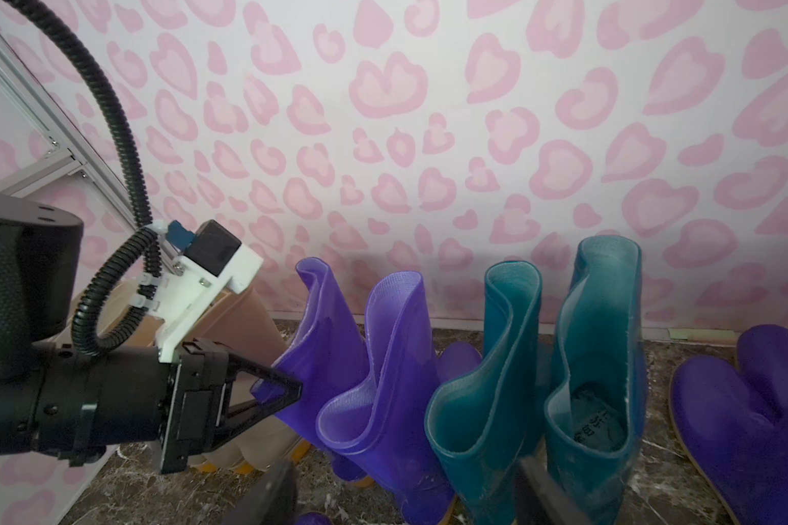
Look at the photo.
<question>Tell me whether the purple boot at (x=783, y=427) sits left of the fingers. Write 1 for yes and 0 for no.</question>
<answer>0</answer>
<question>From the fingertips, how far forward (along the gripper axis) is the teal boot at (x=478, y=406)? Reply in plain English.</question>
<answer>11.1 centimetres along the approach axis.</answer>
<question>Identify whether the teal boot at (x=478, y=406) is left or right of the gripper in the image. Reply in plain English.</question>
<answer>For the teal boot at (x=478, y=406), it's right.</answer>
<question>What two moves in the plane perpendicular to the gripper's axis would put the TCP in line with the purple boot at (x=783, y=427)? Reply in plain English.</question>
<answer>Move the gripper 30.6 centimetres right and 13.2 centimetres down.</answer>
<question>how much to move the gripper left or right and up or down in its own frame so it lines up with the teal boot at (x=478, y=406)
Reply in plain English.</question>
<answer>In the tool frame, pointing the fingers straight at the teal boot at (x=478, y=406) calls for a shift of 5.1 centimetres right and 8.7 centimetres down.</answer>
